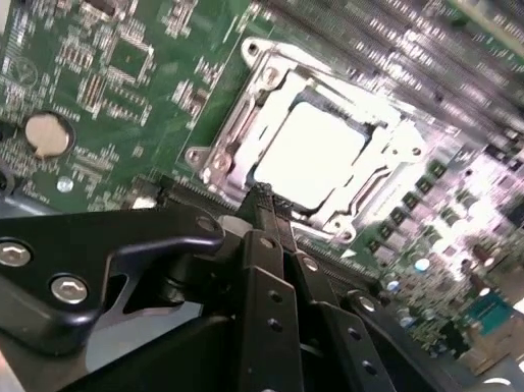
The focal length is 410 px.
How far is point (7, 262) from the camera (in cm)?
7.1
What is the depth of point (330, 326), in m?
0.092
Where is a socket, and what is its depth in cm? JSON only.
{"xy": [214, 153], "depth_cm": 19.5}
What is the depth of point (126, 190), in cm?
21.1
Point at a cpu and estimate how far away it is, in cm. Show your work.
Position in the image: (320, 153)
Opposite edges: (276, 135), (346, 180)
Apparent size = sqrt((346 - 276)^2 + (180 - 135)^2) = 83 px
Physical size ≈ 4.2 cm
Depth = focal length * physical size / apparent size = 410 * 4.2 / 83 = 20.7 cm
